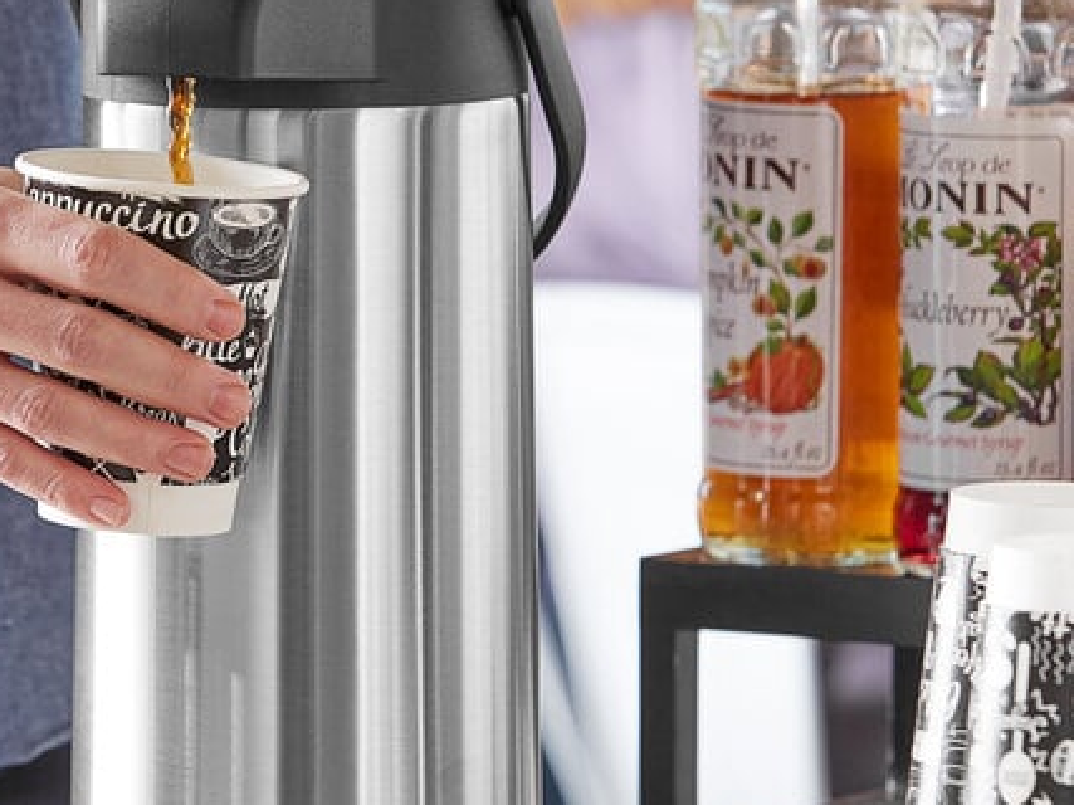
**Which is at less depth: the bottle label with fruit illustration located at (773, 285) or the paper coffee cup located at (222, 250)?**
paper coffee cup

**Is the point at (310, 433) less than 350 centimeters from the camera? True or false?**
True

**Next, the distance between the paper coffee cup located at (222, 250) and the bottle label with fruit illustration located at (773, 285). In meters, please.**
0.335

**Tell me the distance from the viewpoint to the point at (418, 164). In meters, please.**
1.444

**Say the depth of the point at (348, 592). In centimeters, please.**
145.0

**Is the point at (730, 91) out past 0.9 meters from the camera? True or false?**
True

